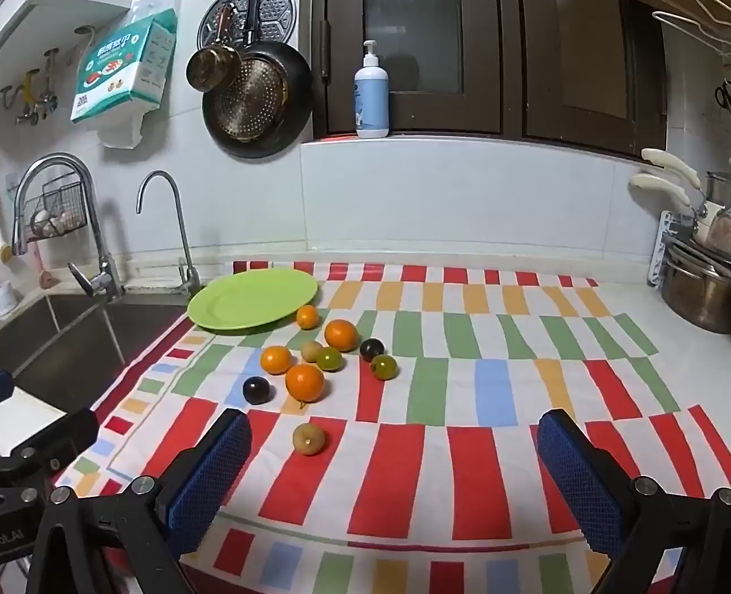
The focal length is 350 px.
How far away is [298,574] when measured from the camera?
0.569ft

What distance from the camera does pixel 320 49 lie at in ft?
1.757

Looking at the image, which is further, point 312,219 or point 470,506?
point 312,219

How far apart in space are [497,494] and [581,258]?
1.713ft

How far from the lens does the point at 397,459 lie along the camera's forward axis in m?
0.266

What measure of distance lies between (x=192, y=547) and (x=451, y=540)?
0.198 metres

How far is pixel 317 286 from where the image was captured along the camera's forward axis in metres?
0.555

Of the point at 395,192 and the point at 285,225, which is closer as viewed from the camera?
the point at 395,192

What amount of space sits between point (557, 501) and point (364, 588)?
0.158 meters

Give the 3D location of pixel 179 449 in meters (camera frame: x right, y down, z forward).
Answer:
(-0.183, 0.143, 0.276)

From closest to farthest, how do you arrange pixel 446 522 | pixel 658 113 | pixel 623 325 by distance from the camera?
pixel 446 522
pixel 623 325
pixel 658 113

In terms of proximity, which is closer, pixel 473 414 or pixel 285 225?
pixel 473 414

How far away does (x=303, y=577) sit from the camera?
6.76 inches

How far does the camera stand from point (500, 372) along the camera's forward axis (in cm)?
36.0

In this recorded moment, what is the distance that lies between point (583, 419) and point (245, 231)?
0.652 metres

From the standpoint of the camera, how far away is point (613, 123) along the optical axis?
1.660ft

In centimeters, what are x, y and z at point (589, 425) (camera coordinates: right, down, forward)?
(21.5, 12.4, 26.7)

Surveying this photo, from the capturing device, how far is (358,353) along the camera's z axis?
0.414m

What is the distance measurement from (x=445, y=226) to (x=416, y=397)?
36.3 centimetres

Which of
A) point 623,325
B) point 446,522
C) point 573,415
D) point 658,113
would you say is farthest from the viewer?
point 658,113

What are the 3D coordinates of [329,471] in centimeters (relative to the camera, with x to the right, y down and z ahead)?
(-3.2, 14.3, 25.8)

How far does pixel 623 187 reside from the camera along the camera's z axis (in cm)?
50.3

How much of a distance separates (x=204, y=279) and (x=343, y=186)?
0.354 m
